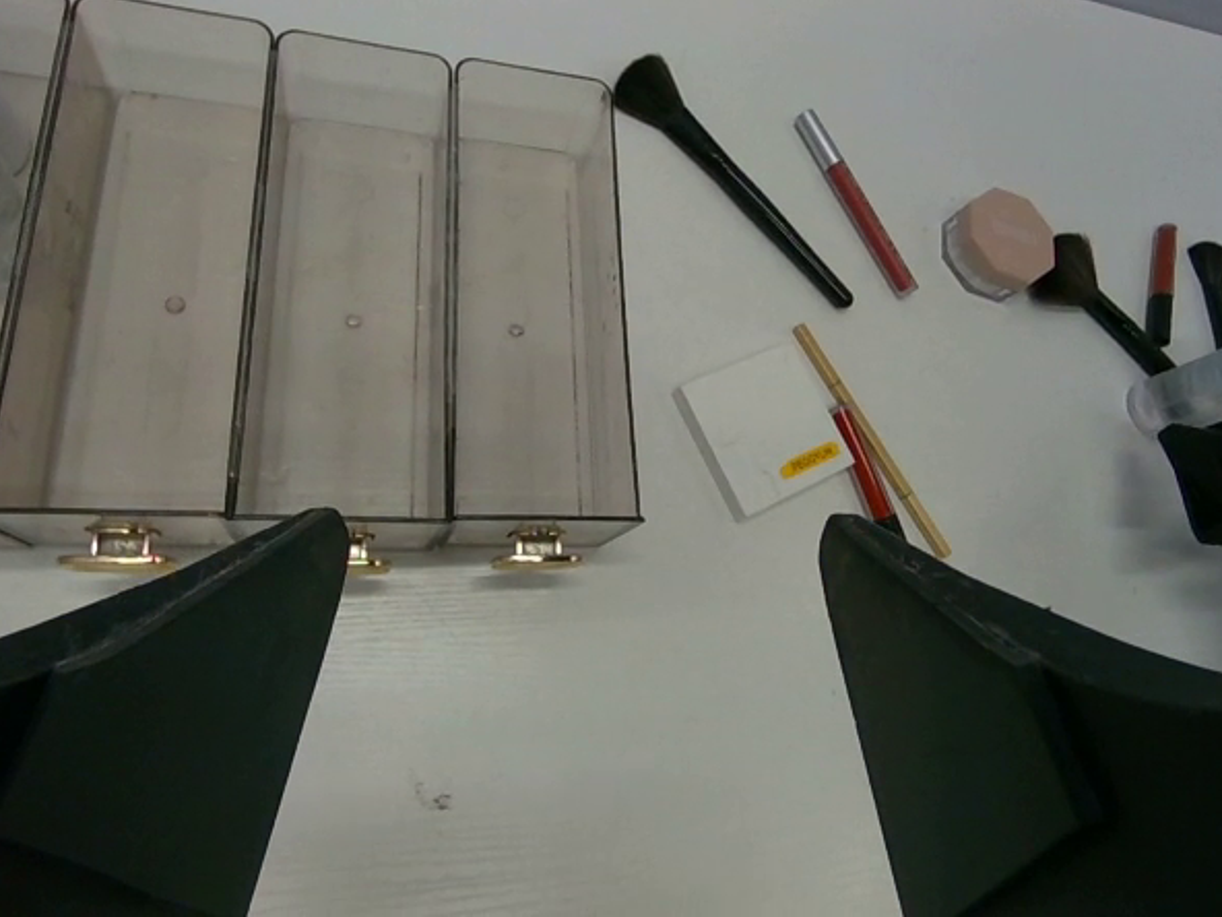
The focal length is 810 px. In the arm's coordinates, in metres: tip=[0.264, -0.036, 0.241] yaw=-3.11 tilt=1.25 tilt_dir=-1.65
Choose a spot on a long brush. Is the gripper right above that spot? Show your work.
Long brush: at (735, 184)
Spot straight below the gripper: (443, 643)
Error right in the image ≈ 0.144 m
Error up in the image ≈ 0.260 m
Image right, in the arm's axes = (cos(yaw), sin(yaw)) = (cos(-3.11), sin(-3.11)) = (-1.000, -0.032)
Image up, in the arm's axes = (-sin(yaw), cos(yaw)) = (0.032, -1.000)
Move = error right × image right + error up × image up = 0.144 × (-1.000, -0.032) + 0.260 × (0.032, -1.000) = (-0.136, -0.265) m
Goal = tip + move = (0.264, -0.036) + (-0.136, -0.265) = (0.128, -0.301) m
Distance to move = √((-0.136)² + (-0.265)²) = 0.298 m
Lined up (within 0.02 m)? 0.298 ≥ 0.02, so no
